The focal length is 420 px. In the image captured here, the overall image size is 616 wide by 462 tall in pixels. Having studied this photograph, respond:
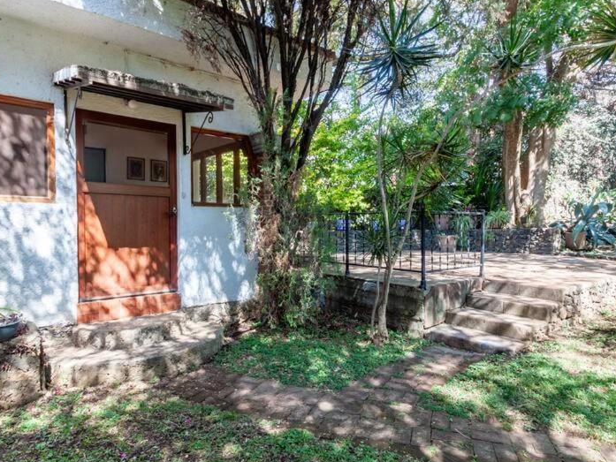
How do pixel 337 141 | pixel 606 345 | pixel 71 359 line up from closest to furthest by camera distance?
pixel 71 359 → pixel 606 345 → pixel 337 141

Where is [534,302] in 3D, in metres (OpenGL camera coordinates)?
(2.67, -0.84, -4.84)

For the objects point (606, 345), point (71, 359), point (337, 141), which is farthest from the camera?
point (337, 141)

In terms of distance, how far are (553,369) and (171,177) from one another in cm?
445

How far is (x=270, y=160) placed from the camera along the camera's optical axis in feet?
15.7

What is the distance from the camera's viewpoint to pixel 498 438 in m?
2.65

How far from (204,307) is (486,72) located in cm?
406

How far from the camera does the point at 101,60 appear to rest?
173 inches

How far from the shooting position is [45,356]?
3543 millimetres

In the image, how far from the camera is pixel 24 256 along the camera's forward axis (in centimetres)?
392

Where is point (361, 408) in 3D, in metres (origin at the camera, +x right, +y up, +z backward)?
(0.40, -1.31, -3.07)

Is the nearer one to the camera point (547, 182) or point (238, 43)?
point (238, 43)

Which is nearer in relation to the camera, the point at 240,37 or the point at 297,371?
the point at 297,371

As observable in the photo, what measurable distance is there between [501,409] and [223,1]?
4.67 m

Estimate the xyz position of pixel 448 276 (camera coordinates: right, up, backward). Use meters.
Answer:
(1.88, -0.61, -5.51)

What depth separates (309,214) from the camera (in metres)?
4.75

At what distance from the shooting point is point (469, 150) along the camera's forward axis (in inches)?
193

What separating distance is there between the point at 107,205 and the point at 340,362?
9.72 ft

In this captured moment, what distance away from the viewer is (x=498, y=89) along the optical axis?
4.16 meters

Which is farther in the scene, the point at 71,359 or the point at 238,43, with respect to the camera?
the point at 238,43

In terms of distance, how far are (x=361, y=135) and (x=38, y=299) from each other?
322 inches

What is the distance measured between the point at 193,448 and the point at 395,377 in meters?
1.81

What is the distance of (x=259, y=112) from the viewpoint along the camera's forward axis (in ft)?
15.5
